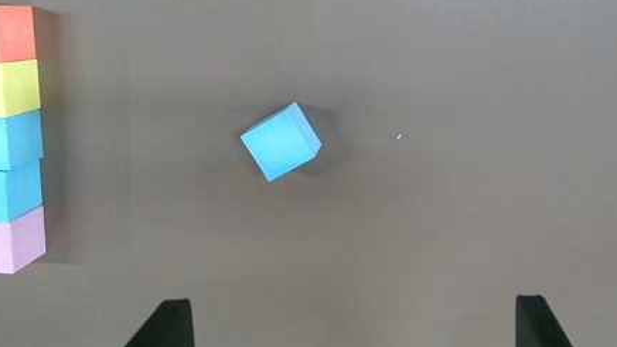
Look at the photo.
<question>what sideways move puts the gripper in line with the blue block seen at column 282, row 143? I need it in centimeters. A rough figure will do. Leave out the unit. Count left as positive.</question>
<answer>10</answer>
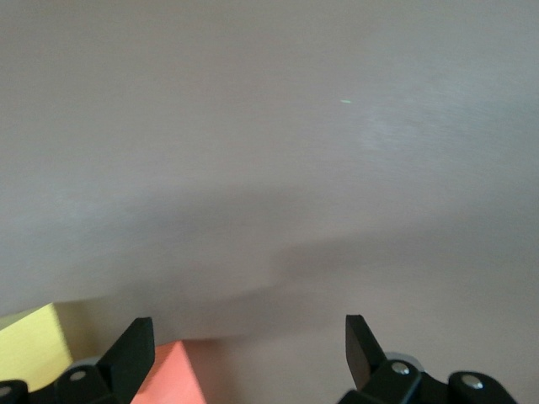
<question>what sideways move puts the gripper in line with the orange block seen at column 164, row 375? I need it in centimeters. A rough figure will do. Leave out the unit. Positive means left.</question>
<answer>6</answer>
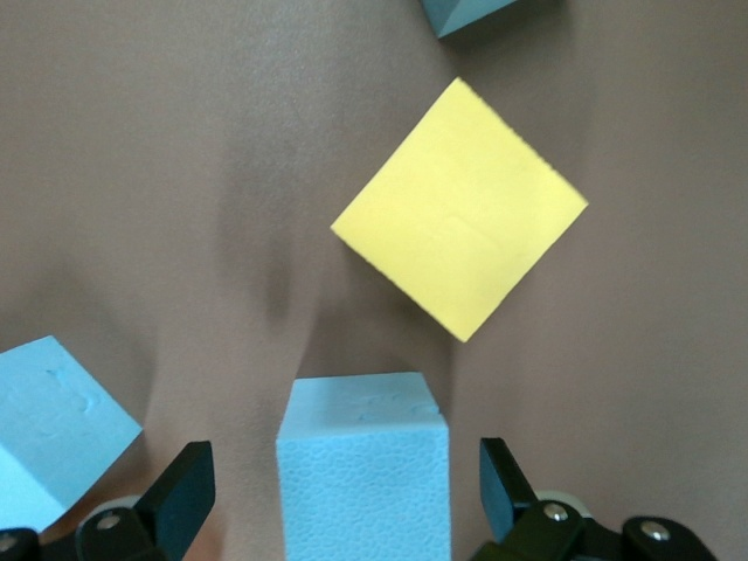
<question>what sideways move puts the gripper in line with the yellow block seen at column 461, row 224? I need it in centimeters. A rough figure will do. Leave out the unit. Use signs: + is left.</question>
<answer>-4</answer>
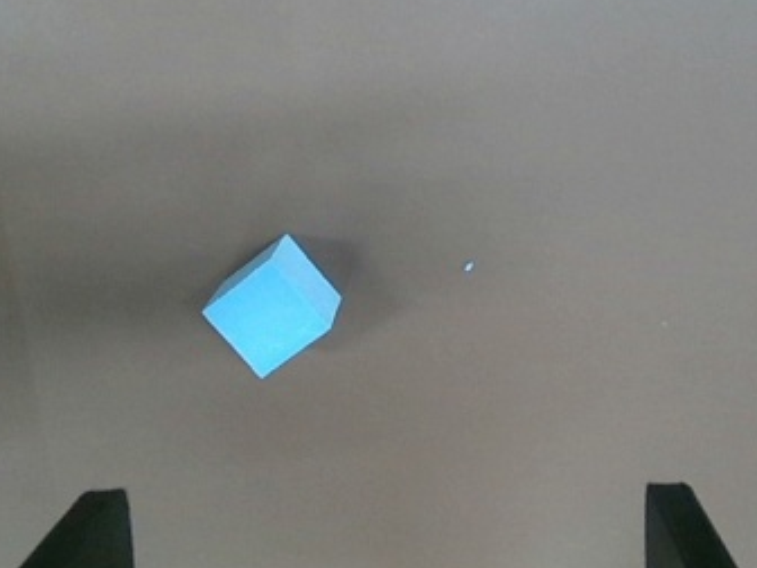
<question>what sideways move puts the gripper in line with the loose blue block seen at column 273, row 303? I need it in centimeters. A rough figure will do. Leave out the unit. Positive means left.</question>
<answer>10</answer>
